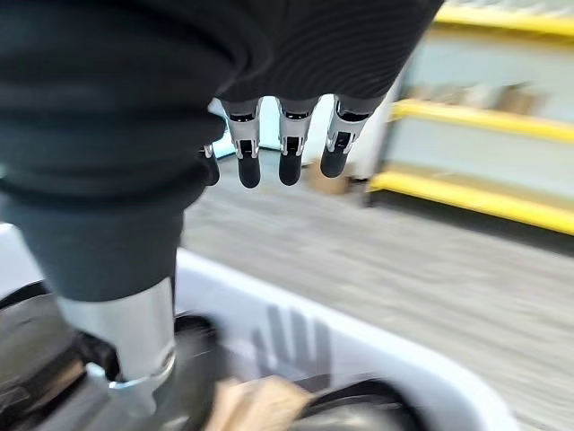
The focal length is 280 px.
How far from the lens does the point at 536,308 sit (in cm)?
88.4

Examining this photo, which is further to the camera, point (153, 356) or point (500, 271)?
point (500, 271)

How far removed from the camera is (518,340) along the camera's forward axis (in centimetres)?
79.5

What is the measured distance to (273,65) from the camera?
0.07 m

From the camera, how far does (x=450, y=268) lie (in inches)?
39.86

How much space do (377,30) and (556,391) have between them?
1.01m

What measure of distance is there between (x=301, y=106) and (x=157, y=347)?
0.12 m

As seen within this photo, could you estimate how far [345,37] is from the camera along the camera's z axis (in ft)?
0.21

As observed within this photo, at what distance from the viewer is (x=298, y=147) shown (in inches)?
6.67

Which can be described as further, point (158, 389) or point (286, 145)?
point (286, 145)

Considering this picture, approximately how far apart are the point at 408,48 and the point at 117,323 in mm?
98

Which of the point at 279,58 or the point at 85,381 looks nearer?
the point at 279,58

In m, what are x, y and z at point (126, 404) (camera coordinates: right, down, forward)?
(-0.040, 0.048, 0.078)

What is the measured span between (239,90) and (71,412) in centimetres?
25.5

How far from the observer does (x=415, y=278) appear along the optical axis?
0.97 meters

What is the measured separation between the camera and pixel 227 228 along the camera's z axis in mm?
1185

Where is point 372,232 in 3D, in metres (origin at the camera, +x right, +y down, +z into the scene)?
(0.415, 0.012, 1.187)

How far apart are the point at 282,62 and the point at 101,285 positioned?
65mm

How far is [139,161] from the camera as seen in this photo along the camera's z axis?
0.05 m

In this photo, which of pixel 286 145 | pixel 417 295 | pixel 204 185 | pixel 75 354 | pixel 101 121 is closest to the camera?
pixel 101 121

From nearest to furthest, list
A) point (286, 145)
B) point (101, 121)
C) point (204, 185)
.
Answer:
point (101, 121) < point (204, 185) < point (286, 145)

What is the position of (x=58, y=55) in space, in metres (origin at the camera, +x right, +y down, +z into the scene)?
(-0.027, -0.021, 0.035)

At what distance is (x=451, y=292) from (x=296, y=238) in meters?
0.56
